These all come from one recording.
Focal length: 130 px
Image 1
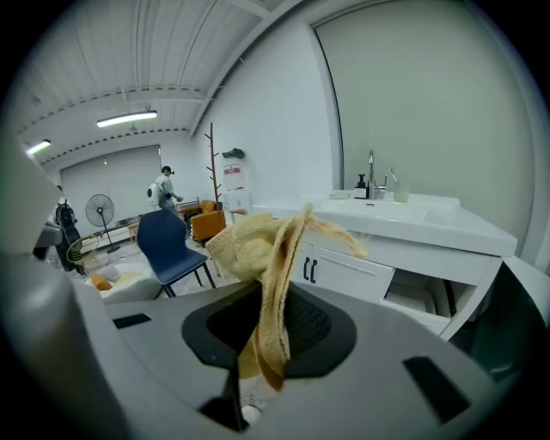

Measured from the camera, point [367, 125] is 26.7 inches away.
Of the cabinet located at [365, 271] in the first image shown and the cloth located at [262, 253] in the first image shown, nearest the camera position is the cloth.
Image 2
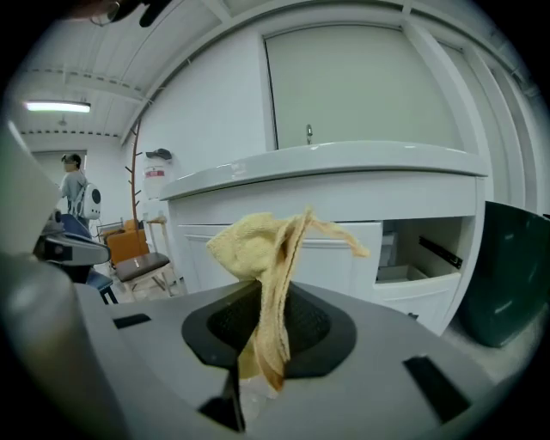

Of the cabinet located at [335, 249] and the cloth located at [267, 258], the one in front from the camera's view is the cloth.
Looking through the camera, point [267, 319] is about 3.6 inches away.
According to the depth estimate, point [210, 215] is 13.4 inches from the camera.
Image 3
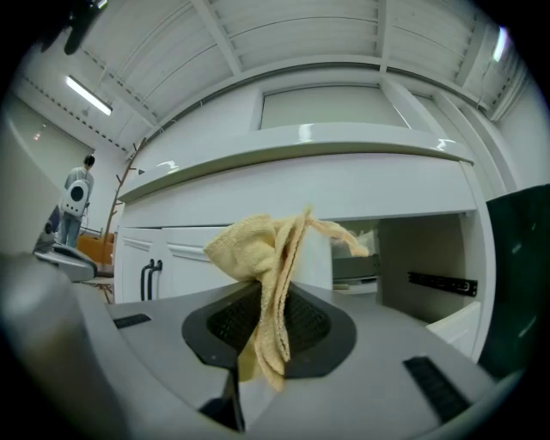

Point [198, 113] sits 57.5 inches from the camera.
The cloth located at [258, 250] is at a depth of 3.9 inches.
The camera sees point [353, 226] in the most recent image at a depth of 5.6 inches.
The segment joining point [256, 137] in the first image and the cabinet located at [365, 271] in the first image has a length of 59.0 inches.
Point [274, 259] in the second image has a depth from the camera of 3.6 inches.
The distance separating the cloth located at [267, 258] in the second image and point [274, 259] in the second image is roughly 0.2 inches.
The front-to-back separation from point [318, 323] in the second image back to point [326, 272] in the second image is 7.9 inches.
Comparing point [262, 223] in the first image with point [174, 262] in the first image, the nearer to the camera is point [262, 223] in the first image.
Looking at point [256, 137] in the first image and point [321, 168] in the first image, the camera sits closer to point [321, 168] in the first image.
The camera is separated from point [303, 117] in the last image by 42.1 inches.
